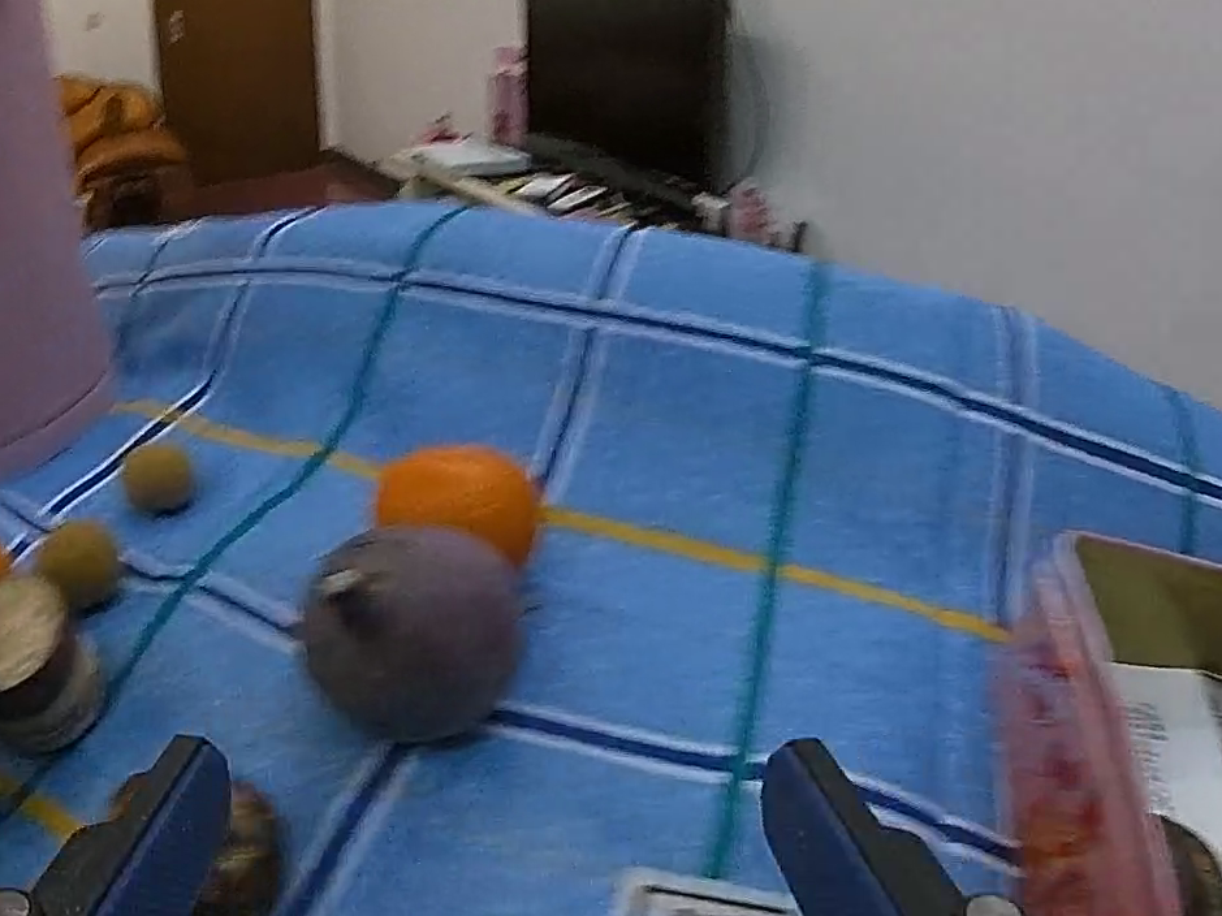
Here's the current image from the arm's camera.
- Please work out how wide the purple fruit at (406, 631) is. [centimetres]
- Probably around 4.8 cm.
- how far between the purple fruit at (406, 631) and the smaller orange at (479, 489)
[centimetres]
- 6.0 cm or so.
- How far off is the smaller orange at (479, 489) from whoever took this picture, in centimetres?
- Somewhere near 21.0 cm.
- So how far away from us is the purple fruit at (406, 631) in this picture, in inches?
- It's 6.3 in away.
